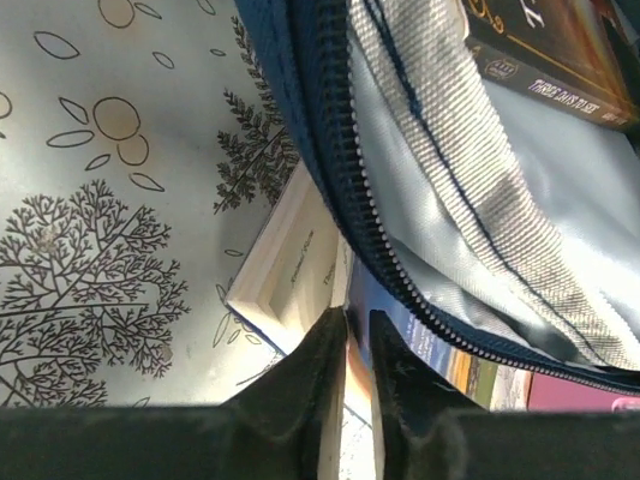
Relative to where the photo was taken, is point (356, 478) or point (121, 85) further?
point (356, 478)

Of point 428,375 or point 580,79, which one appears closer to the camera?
point 428,375

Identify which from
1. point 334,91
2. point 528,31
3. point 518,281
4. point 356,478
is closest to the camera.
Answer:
point 334,91

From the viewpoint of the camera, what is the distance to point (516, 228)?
99 millimetres

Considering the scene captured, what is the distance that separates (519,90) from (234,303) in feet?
0.345

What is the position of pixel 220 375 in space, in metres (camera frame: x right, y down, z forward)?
(-0.028, 0.038, 0.147)

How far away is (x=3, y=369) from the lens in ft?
0.339

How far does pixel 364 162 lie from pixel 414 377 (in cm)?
4.0

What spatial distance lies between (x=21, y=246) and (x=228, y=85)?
0.069 m

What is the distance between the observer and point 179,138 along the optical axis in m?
0.135

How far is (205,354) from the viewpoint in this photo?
0.469 feet

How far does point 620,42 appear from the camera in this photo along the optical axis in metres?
0.243

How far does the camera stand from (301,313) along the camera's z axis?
0.517 feet

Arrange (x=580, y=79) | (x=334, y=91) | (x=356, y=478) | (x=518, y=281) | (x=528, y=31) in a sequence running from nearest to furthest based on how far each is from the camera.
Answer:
(x=334, y=91)
(x=518, y=281)
(x=528, y=31)
(x=580, y=79)
(x=356, y=478)

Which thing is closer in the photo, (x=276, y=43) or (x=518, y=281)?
(x=276, y=43)

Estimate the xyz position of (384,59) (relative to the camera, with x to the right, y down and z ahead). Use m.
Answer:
(0.011, -0.030, 0.085)

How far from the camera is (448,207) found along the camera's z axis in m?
0.098

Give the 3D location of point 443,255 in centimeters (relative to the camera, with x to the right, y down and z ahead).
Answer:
(2.6, 0.3, 10.5)

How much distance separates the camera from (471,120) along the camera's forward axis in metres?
0.090

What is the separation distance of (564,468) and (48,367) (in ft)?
0.353

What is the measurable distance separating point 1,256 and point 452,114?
8.8cm

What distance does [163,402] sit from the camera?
5.22 inches

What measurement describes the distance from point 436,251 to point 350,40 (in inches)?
1.76
